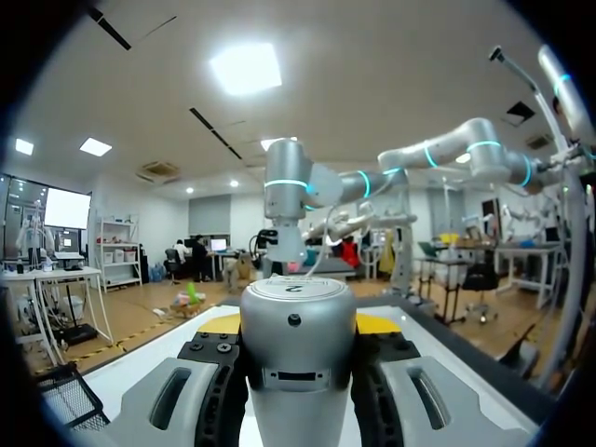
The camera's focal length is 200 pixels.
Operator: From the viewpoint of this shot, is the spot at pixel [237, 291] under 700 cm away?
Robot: yes
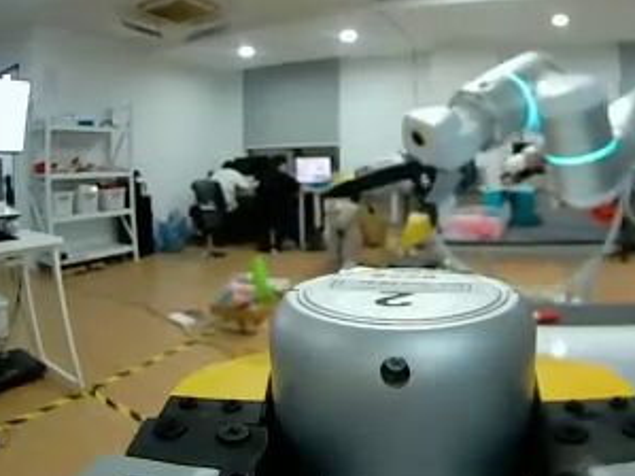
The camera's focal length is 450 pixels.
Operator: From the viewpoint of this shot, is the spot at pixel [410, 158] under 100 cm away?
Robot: yes
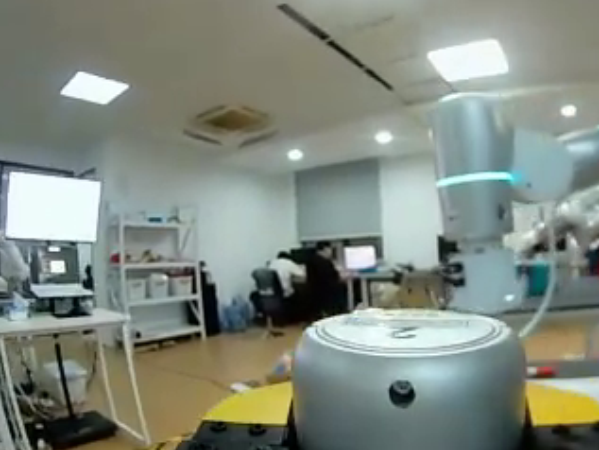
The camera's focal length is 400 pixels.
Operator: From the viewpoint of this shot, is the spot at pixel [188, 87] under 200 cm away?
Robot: no
